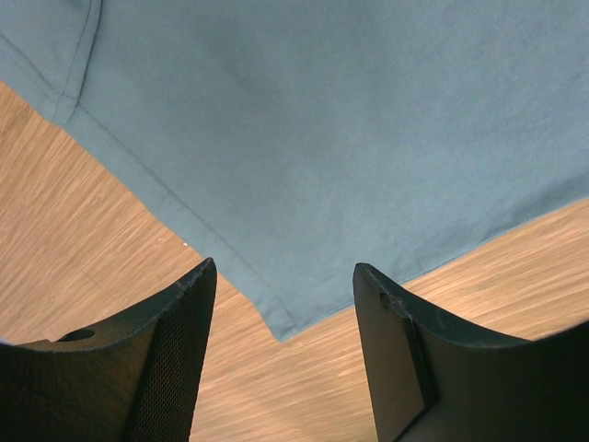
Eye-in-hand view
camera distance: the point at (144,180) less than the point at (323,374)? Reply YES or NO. YES.
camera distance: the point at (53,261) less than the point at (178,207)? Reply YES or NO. NO.
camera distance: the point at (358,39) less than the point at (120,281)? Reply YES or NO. YES.
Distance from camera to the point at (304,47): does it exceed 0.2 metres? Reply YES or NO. NO.
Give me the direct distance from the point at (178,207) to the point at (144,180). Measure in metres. 0.027
